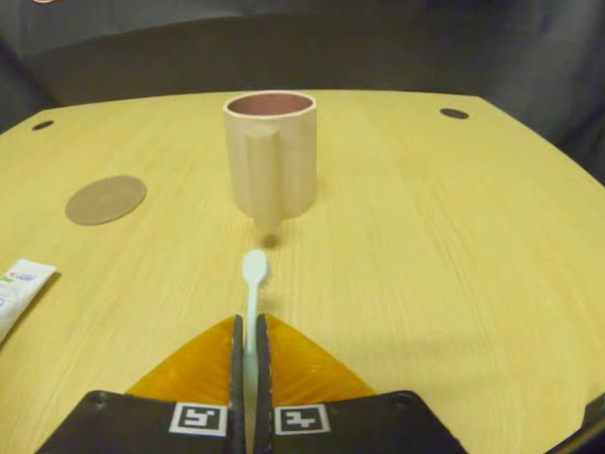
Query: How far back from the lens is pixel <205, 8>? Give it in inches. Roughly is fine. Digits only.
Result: 18
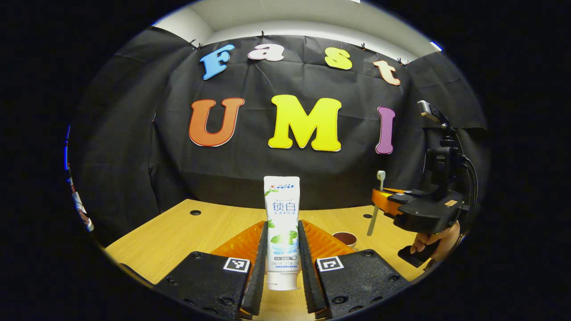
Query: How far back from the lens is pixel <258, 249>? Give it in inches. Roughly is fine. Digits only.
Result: 3
